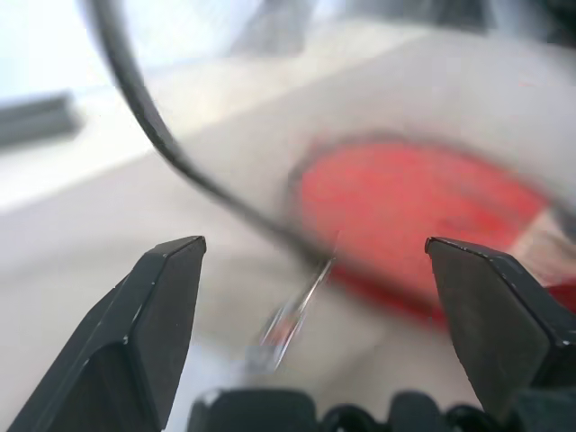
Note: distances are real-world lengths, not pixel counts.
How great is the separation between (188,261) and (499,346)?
71 mm

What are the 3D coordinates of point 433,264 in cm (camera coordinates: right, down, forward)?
(4.1, 1.3, 10.1)

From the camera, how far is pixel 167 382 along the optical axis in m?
0.071

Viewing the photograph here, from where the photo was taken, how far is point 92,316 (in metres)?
0.063

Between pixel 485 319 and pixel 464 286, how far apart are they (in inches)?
0.41

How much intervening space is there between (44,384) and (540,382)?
0.270 feet

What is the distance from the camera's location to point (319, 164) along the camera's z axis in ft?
0.855

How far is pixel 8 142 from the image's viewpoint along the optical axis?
0.358m

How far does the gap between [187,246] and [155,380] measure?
1.35 inches

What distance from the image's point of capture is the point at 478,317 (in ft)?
0.250

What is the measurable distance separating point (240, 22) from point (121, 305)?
613mm

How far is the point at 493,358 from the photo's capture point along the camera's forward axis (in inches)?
2.78

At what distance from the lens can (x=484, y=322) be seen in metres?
0.074

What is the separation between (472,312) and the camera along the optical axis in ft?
0.259

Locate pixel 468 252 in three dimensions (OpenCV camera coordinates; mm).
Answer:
(42, 8, 83)

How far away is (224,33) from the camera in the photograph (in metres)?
0.580

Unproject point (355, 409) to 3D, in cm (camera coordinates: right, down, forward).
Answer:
(1.1, 3.3, 6.0)

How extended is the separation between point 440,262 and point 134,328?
7.7 centimetres
